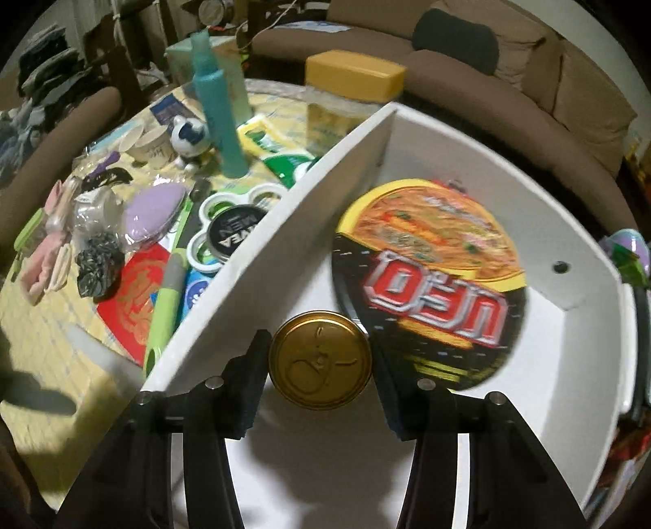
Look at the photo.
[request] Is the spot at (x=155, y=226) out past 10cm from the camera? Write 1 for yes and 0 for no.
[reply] 1
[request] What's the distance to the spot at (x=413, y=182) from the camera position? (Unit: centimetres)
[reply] 17.6cm.
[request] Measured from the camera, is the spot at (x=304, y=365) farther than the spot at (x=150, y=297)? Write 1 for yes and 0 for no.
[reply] 0
